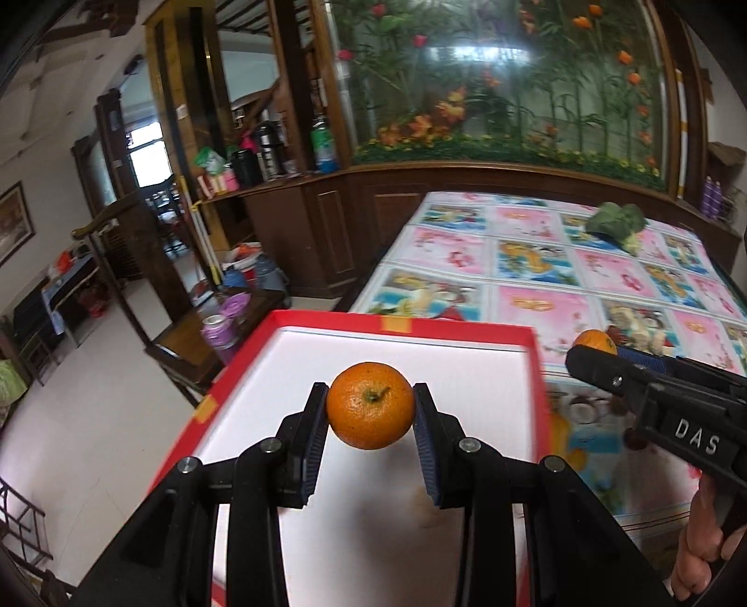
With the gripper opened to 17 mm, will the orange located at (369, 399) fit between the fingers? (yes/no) No.
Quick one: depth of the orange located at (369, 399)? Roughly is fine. Roughly 103 mm.
